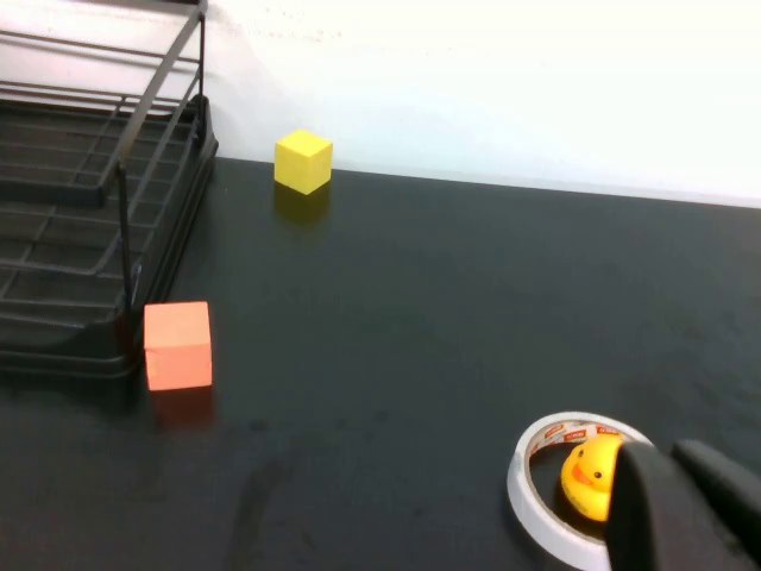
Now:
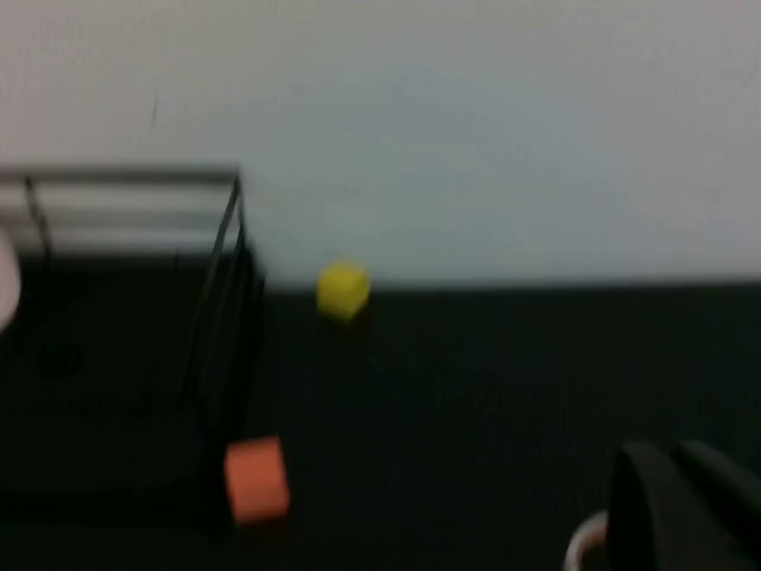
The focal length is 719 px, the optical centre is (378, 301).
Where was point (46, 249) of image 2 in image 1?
out of view
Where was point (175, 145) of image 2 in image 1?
out of view
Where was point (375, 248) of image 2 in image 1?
[338, 125]
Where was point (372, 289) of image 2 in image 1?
[331, 170]
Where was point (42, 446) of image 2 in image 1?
out of view
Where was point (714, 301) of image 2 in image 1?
[685, 221]
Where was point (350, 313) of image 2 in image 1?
[308, 188]
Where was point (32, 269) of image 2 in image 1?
out of view
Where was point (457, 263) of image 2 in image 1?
[424, 155]
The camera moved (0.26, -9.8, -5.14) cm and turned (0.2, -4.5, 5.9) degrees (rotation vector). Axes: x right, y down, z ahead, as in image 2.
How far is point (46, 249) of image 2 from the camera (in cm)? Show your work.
Same point in image 1: out of view, so can't triangulate
Depth ≈ 68.1 cm
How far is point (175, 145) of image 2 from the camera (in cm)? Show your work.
Same point in image 1: out of view, so can't triangulate
Depth ≈ 60.5 cm
